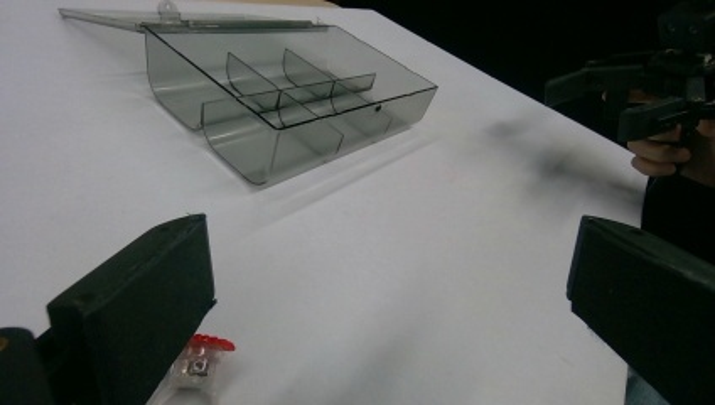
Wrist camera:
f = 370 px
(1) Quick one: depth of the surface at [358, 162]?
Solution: The distance from the camera to the surface at [358, 162] is 271 mm.
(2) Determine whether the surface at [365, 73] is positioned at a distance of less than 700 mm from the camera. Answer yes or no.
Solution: Yes
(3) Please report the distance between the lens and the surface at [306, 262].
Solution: The distance from the camera to the surface at [306, 262] is 188 mm.
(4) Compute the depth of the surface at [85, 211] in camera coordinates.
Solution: The distance from the camera to the surface at [85, 211] is 168 mm.
